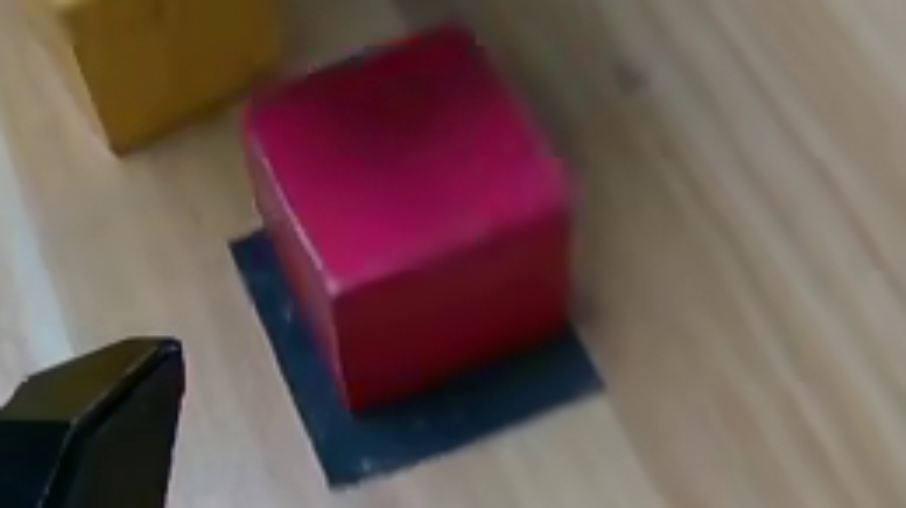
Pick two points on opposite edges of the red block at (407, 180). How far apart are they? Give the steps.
Physical size ≈ 5.4 cm
Edge pixels: (358, 59), (483, 363)
Size in the image = √((483 − 358)² + (363 − 59)²) = 329 px
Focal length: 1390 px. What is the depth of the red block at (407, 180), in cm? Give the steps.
Distance = focal length × physical size / size in the image = 1390 × 5.4 / 329 = 22.8 cm
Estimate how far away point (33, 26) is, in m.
0.271
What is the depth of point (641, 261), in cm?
24.8
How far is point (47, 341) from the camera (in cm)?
24.2
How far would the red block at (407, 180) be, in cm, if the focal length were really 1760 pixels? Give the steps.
Distance = focal length × physical size / size in the image = 1760 × 5.4 / 329 = 28.9 cm
